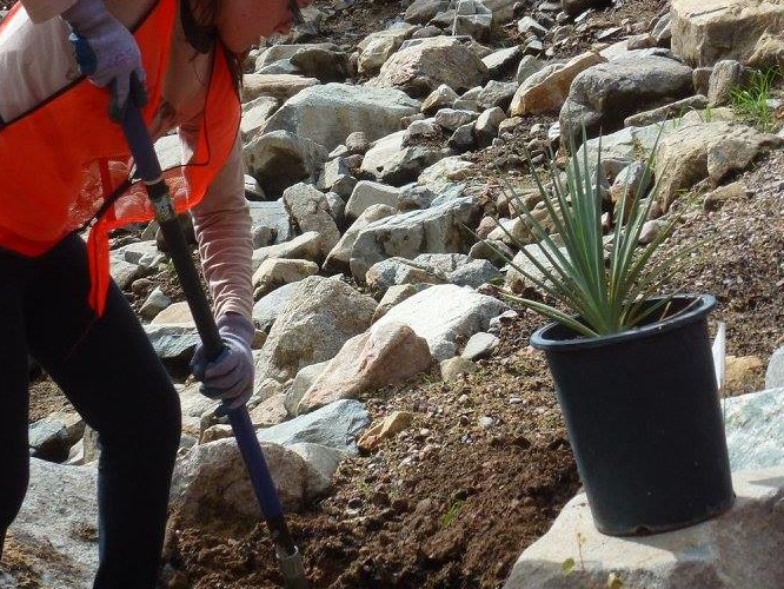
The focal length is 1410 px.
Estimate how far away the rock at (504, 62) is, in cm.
904.7
